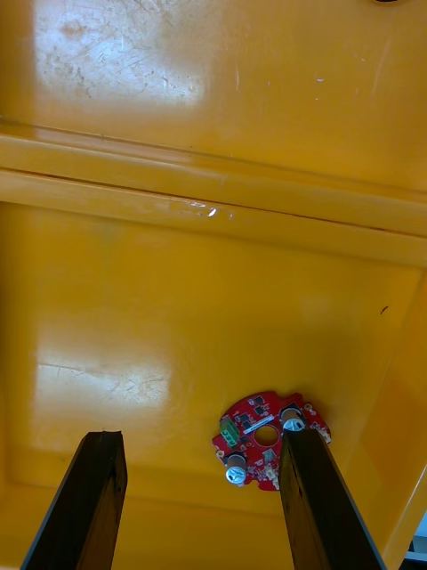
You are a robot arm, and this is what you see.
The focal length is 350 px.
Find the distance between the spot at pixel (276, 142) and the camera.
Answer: Around 21.8 cm
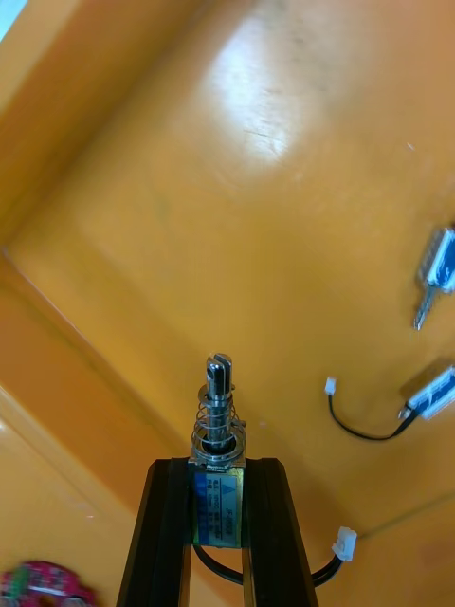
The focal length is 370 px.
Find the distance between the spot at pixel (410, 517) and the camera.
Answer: Around 23.8 cm
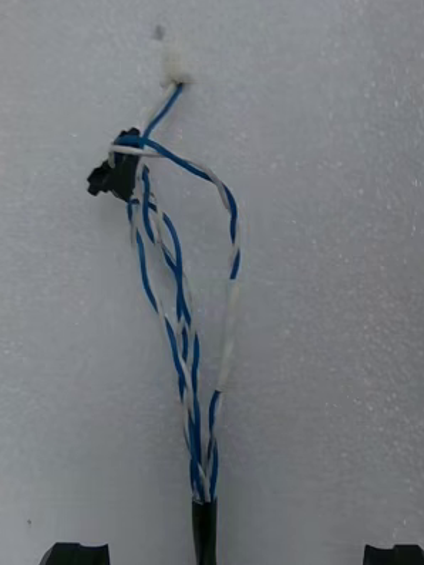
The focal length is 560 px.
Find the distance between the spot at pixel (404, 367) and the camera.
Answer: Around 11.6 cm
